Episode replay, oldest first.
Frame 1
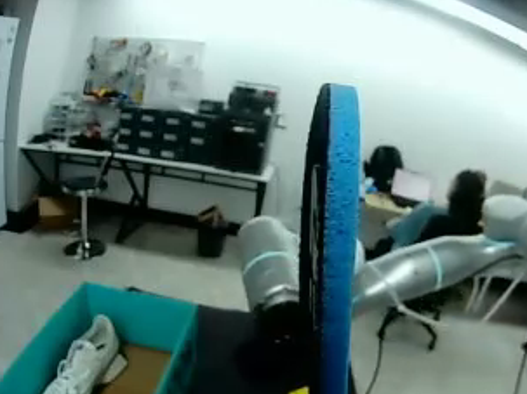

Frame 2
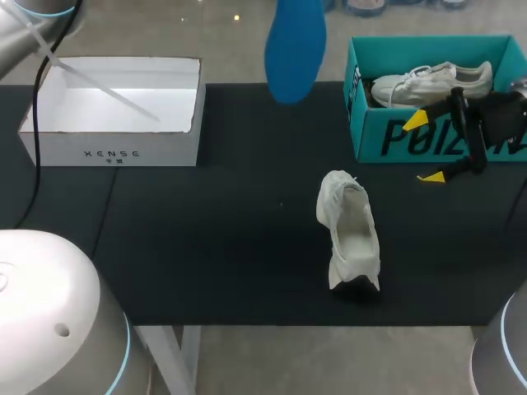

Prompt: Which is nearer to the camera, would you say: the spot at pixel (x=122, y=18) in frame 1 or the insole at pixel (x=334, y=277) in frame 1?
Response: insole at pixel (x=334, y=277) in frame 1

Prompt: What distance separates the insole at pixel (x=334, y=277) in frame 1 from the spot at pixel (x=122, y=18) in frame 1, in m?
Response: 3.72

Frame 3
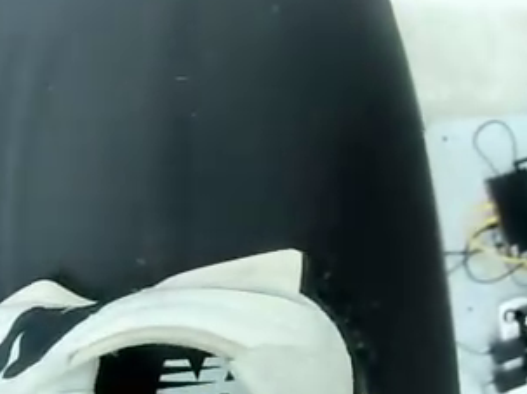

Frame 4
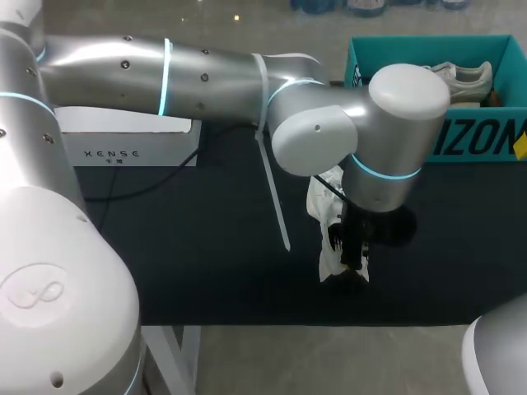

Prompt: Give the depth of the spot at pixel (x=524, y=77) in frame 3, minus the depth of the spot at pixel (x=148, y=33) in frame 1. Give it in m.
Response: -2.17

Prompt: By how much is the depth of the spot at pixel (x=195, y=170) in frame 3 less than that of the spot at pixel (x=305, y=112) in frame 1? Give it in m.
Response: 2.83

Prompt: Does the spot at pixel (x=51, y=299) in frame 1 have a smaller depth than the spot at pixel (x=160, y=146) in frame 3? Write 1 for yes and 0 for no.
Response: 0

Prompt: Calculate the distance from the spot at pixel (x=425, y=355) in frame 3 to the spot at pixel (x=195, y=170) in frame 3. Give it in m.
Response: 0.15

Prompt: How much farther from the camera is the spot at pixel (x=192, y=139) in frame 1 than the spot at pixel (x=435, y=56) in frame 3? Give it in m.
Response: 1.90

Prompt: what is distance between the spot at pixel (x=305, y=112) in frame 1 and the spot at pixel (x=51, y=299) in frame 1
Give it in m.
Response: 2.38

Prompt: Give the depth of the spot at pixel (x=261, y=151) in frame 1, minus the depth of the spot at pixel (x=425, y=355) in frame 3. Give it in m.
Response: 2.60

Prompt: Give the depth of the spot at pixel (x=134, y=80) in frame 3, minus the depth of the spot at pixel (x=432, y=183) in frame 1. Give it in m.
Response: -2.73

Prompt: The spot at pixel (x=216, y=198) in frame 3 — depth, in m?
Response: 0.19

